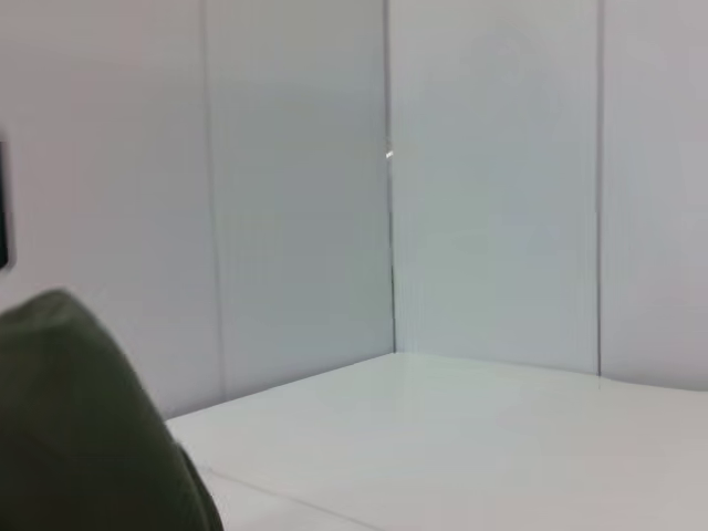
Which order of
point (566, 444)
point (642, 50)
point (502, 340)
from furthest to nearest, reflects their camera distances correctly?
point (502, 340), point (642, 50), point (566, 444)

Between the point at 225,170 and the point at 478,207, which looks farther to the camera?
the point at 478,207

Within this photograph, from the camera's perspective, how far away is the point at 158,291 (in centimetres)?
94.2

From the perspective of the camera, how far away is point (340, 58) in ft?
3.880

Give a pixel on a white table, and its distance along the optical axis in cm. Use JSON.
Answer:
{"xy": [465, 444], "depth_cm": 76.7}

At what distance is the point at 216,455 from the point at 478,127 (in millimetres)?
689

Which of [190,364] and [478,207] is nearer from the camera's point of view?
[190,364]

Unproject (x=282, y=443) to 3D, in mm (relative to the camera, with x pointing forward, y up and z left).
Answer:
(811, -212, 94)

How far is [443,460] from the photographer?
71.9cm

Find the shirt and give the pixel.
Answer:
[77, 454]

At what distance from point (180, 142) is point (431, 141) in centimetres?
46.2

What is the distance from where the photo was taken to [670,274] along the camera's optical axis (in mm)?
960

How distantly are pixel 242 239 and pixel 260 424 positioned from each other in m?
0.298

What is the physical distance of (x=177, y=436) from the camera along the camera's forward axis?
864 mm

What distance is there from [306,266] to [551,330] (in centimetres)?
41.8

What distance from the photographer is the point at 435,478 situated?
67.4 cm

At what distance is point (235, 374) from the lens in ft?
3.424

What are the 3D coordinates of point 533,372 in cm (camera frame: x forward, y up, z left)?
(109.5, -17.1, -28.2)

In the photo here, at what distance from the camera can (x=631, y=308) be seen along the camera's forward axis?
1.002 meters
